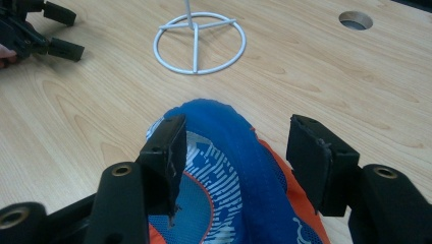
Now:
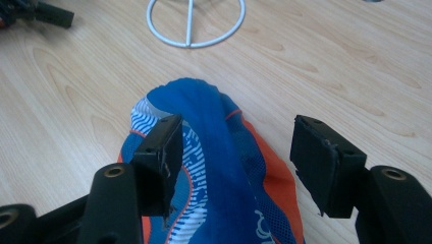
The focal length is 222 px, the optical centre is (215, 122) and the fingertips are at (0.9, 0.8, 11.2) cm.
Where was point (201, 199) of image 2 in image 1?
[225, 218]
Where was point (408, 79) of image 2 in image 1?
[405, 95]
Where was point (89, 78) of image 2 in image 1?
[98, 107]
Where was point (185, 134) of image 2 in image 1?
[203, 152]
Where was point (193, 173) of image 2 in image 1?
[213, 193]
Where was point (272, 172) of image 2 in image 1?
[292, 187]
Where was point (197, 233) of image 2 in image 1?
out of view
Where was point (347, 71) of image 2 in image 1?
[348, 90]
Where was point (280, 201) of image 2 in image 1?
[305, 217]
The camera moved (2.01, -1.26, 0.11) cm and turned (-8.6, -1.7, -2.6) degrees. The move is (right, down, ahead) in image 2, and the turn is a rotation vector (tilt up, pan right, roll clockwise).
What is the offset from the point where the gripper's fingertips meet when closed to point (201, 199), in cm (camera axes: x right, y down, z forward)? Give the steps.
Same point in image 1: (225, 218)
Lens distortion: small
Without the rotation = (225, 218) rotated by (8.6, 1.7, 2.6) degrees = (228, 181)
Parallax in x = 228 - 201 = 27 px
Pixels from centre = 228 - 215 = 13 px
Depth = (focal length × move right - pixels from centre × move ahead) / parallax = (222 × 2.01 - 13 × 0.11) / 27 = (446.22 - 1.43) / 27 = 444.79 / 27 = 16.5 cm
Right of the camera = (x - centre x) × depth / focal length = (201 - 215) × 16.5 / 222 = -1.0 cm
Down from the camera = (y - centre y) × depth / focal length = (199 - 122) × 16.5 / 222 = 5.7 cm
From the fingertips = (right, down, depth) - fingertips = (-1.0, 5.7, 16.5) - (0.9, 0.8, 11.2) = (-1.9, 4.9, 5.3) cm
If I closed now, would that point be between the fingertips? no
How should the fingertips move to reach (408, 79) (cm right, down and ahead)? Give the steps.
Same point in image 1: (405, 95)
Lens distortion: small
Without the rotation = (405, 95) rotated by (8.6, 1.7, 2.6) degrees = (424, 69)
Parallax in x = 424 - 408 = 16 px
Pixels from centre = 424 - 215 = 209 px
Depth = (focal length × move right - pixels from centre × move ahead) / parallax = (222 × 2.01 - 209 × 0.11) / 16 = (446.22 - 22.99) / 16 = 423.23 / 16 = 26.5 cm
Right of the camera ≈ 23.3 cm
Down from the camera ≈ -5.2 cm
From the fingertips = (right, down, depth) - fingertips = (23.3, -5.2, 26.5) - (0.9, 0.8, 11.2) = (22.4, -6.0, 15.3) cm
If I closed now, would that point be between the fingertips? no
